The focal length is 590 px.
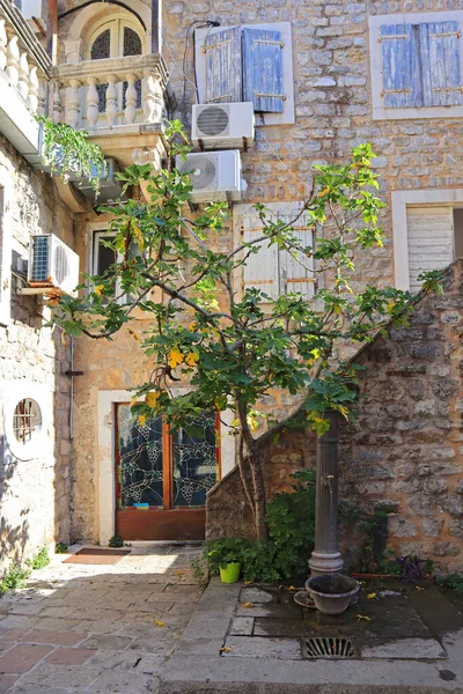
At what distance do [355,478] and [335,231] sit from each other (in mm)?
3384

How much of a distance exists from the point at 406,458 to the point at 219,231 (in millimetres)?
3687

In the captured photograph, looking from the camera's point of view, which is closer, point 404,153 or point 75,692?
point 75,692

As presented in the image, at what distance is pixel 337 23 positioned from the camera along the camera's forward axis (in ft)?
25.2

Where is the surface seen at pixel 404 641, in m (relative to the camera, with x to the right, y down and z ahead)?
(1.10, 1.88, 3.75)

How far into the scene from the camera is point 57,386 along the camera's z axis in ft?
23.2

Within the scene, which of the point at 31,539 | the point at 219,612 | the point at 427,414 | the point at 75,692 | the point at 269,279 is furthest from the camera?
the point at 269,279

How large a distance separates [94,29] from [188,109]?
1.75 metres

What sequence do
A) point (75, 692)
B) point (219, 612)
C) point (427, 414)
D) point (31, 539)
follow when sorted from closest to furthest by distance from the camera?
point (75, 692)
point (219, 612)
point (427, 414)
point (31, 539)

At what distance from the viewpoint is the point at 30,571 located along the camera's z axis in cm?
591

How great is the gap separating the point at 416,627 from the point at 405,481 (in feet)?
4.64

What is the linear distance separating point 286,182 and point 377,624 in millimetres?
5296

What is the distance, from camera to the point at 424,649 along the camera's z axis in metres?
3.63

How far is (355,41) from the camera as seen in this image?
7.64 meters

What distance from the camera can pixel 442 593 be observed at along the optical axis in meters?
4.70

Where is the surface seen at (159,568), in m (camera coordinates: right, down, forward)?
(-0.76, 2.32, 6.15)

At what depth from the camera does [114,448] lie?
736 cm

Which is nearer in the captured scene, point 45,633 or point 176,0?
point 45,633

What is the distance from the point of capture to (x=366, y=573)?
5020 mm

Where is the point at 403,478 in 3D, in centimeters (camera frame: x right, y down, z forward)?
(151, 115, 516)

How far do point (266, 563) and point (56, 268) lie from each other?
3594mm

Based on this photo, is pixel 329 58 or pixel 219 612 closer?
pixel 219 612

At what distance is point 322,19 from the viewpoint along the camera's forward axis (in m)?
7.70
